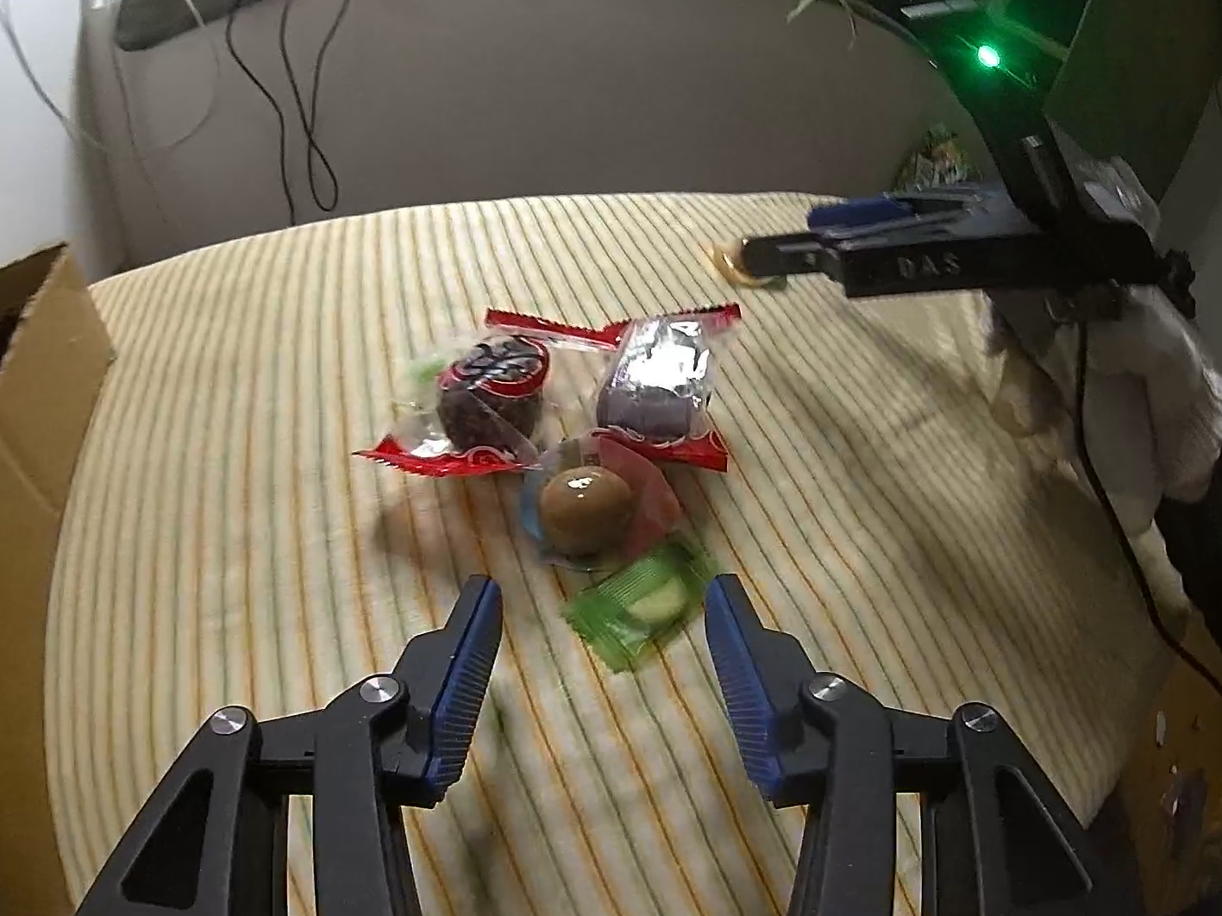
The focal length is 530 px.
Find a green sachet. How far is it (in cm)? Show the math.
Location: (636, 607)
Edges: (618, 569), (674, 636)
Size in pixels = sqrt((674 - 618)**2 + (636 - 569)**2) = 87 px
Actual size ~ 2.6 cm
Depth = focal length * actual size / size in pixels = 530 * 2.6 / 87 = 15.8 cm
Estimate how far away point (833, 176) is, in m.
0.713
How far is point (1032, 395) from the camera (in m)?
0.168
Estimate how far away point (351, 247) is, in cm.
23.2
